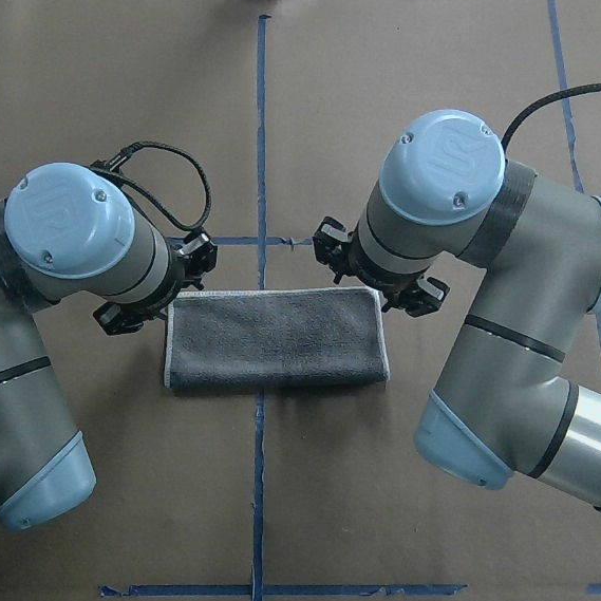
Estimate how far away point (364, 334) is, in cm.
84.8
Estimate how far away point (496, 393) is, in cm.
51.1
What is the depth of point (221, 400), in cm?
82.7
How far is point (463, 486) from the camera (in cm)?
79.4
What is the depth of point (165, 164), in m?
0.932
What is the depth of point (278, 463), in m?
0.800
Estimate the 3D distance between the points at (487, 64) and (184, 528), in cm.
71.3
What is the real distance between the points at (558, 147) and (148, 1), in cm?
58.9
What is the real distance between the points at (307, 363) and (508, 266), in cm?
34.4
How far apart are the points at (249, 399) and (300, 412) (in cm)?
5.8
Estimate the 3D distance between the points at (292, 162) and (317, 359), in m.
0.271
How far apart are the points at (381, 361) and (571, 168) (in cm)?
37.0
